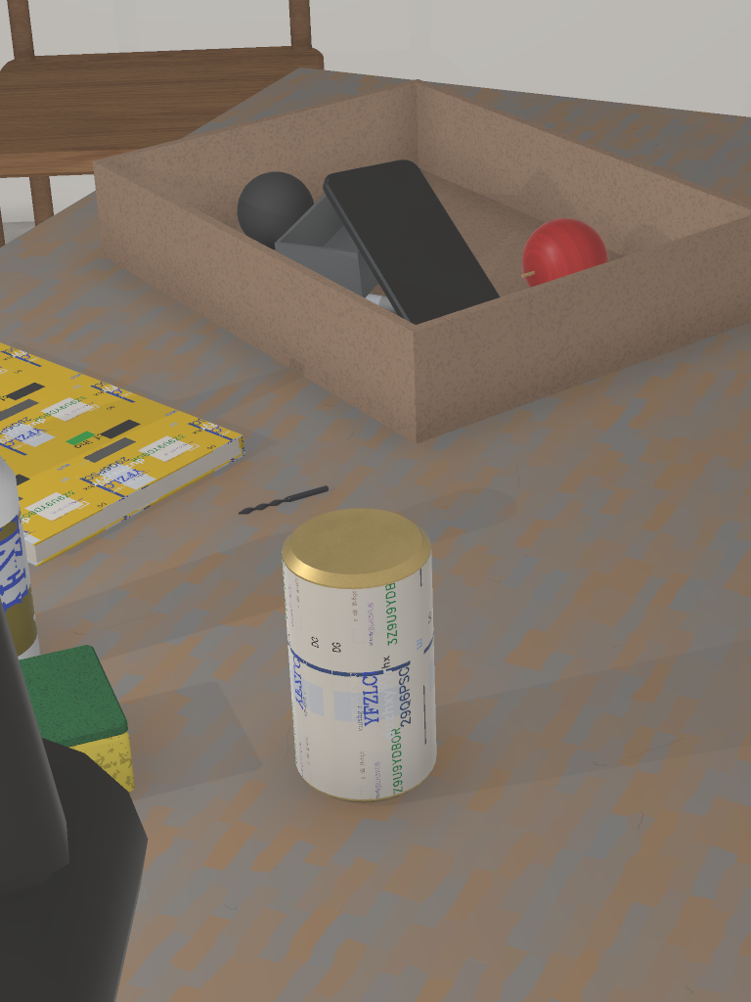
Compare the depth of the phone located at 408,240 and the point at 368,496. Which is farther?
phone located at 408,240

Which lies at a shorter distance from the camera: the point at 693,547 or the can located at 361,653?
can located at 361,653

Has the ball located at 272,205 got more than 3 ft of space between it and the camera?
Yes

The point at 465,30 or the point at 482,633: which one is farther away from the camera?
point at 465,30

